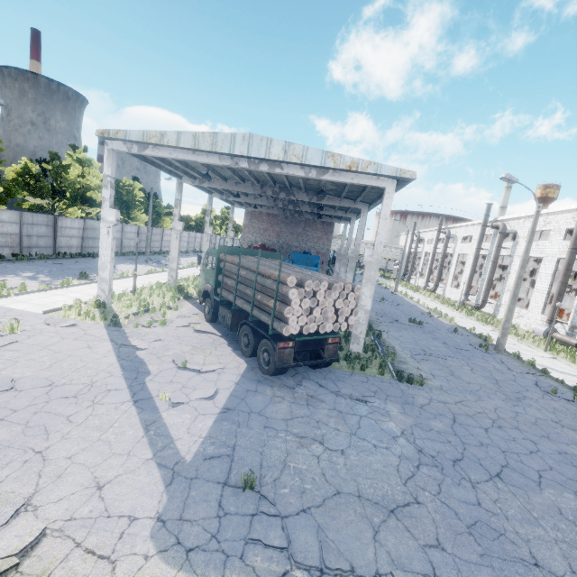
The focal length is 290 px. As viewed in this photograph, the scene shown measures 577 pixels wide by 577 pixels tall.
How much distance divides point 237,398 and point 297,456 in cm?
256

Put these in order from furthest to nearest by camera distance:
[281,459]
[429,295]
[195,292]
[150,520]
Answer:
[429,295] > [195,292] > [281,459] > [150,520]

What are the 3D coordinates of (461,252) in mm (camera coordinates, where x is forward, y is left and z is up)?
(42062, -25172, 5192)

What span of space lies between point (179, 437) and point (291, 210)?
95.2ft

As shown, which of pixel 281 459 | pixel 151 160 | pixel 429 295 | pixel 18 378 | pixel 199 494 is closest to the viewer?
pixel 199 494

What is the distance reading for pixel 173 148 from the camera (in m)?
13.2

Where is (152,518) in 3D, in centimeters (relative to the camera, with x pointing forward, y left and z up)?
(457, 215, -365)

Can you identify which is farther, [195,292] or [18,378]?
[195,292]

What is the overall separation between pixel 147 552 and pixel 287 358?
5.95 meters

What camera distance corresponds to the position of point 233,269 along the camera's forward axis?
1173 centimetres

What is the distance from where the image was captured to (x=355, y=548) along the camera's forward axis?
181 inches

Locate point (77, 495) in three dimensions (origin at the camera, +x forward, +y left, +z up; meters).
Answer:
(4.75, 3.47, -3.41)

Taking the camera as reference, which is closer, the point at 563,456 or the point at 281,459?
the point at 281,459

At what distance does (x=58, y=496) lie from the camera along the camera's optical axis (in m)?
4.68

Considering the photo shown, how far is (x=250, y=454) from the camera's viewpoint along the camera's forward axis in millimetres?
6176

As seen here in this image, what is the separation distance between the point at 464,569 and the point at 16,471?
7.60 meters

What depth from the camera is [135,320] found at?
1333 centimetres

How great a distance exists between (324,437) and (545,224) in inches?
1266

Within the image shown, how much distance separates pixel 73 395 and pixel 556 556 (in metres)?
10.5

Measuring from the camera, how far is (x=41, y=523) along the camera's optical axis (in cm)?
418

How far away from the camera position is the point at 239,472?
5660 mm

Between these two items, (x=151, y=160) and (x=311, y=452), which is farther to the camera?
(x=151, y=160)

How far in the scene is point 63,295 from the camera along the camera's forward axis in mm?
15430
